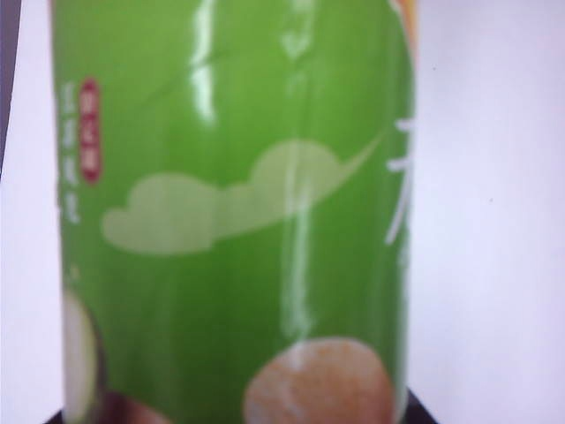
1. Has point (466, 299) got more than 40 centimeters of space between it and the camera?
nope
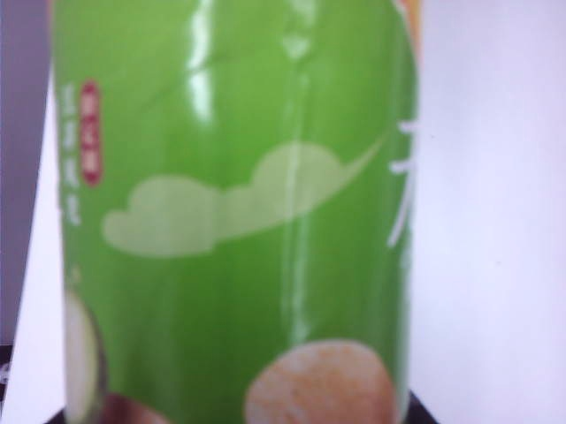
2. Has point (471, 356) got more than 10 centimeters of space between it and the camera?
yep
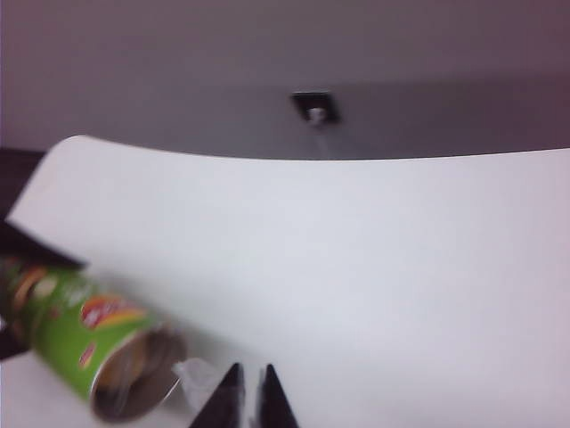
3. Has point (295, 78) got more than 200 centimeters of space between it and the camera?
nope
